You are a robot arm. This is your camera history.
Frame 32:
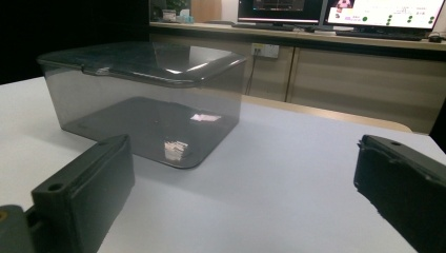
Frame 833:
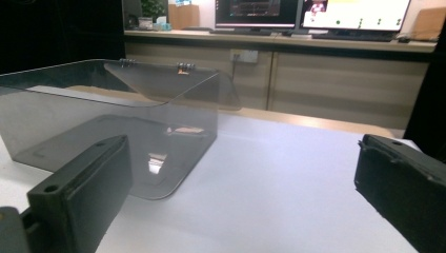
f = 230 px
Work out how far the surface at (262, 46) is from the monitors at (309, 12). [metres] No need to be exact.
0.74 m
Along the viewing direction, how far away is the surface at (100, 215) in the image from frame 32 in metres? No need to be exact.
0.07 m
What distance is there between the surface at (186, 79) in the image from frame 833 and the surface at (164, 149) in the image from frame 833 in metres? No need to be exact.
0.17 m
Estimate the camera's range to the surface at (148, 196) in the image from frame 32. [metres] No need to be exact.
0.22 m
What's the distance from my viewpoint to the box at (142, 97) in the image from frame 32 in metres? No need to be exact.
0.23 m
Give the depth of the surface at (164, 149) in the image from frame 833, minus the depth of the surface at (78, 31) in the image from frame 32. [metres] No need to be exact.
-1.15 m
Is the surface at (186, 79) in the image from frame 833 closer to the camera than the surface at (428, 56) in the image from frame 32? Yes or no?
yes
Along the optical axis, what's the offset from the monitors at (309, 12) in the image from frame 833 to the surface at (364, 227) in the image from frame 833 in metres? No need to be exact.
-1.32 m
